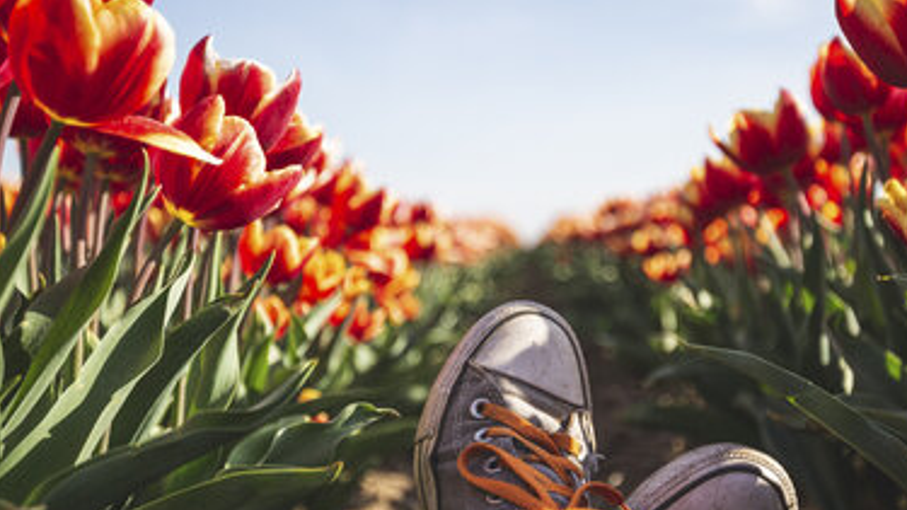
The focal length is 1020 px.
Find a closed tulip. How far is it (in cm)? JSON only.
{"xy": [88, 47], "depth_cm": 38.1}
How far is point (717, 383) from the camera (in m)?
0.795
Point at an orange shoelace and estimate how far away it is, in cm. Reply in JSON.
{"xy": [535, 479], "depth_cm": 55.9}
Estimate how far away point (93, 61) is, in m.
0.383
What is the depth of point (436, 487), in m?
0.605
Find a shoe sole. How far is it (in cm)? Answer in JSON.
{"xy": [436, 416], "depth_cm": 64.0}
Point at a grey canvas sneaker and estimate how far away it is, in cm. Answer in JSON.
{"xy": [499, 441], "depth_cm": 61.9}
